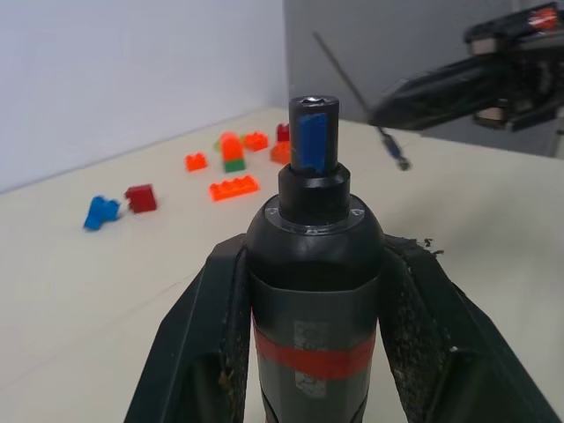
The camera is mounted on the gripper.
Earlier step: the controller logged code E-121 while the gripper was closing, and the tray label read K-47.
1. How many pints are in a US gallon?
There are 8 US pints in a US gallon.
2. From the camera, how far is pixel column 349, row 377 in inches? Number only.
3.4
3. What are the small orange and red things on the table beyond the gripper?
Toy building bricks
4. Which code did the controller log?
E-121
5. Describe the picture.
A gripper holds a dark, rounded tool with a red band above a pale table with colorful toy bricks, while another dark robotic arm holding a thin rod appears at the upper right.
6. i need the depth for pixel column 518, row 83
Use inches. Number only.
7.2
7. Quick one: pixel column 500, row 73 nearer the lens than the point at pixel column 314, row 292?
no
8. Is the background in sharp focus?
No, the background is somewhat soft and blurry.
